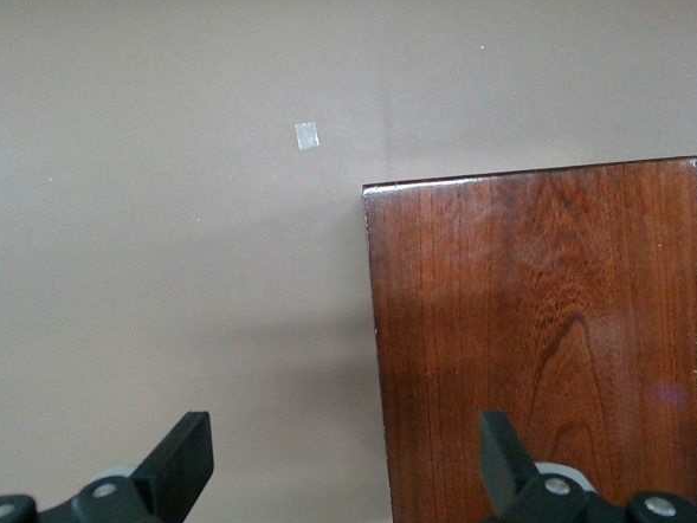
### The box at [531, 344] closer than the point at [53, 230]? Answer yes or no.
Yes

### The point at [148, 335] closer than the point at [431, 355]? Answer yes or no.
No

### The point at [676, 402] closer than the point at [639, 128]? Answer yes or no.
Yes

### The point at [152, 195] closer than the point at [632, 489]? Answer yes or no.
No

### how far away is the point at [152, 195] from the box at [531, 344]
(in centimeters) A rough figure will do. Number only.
45

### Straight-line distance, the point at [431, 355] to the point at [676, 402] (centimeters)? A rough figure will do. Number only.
20

